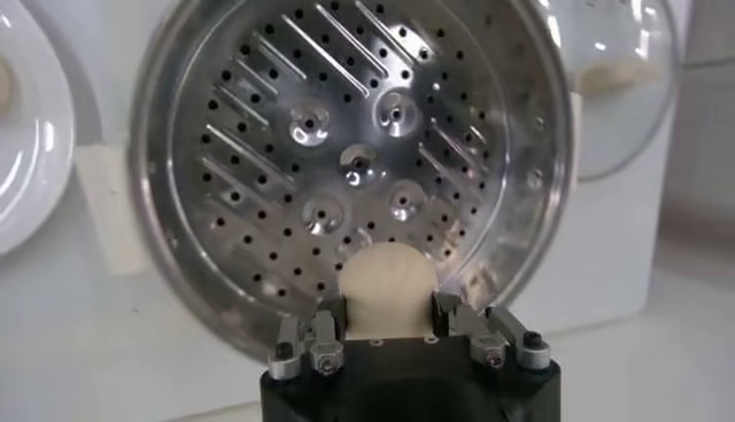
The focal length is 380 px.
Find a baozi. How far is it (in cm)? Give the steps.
Pixel: (388, 287)
Edge pixels: (343, 292), (435, 287)
Span in pixels = √((435 - 343)² + (292 - 287)²) = 92 px
Physical span ≈ 5.5 cm
Depth = focal length · physical span / span in pixels = 380 · 5.5 / 92 = 22.7 cm
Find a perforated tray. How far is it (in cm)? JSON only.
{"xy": [346, 161], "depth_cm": 31.3}
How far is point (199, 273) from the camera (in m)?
0.270
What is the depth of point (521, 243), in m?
0.304
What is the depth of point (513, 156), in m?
0.335
